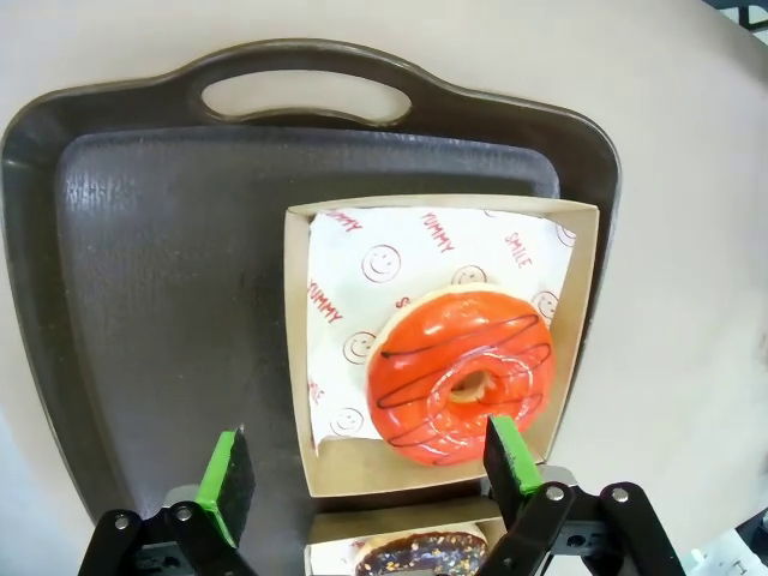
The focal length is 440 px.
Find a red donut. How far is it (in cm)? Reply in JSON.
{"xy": [462, 376], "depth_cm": 17.8}
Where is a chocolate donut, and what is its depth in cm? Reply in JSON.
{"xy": [420, 556], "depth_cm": 23.9}
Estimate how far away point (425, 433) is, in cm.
18.9
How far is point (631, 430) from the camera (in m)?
0.285
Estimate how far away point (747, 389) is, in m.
0.310
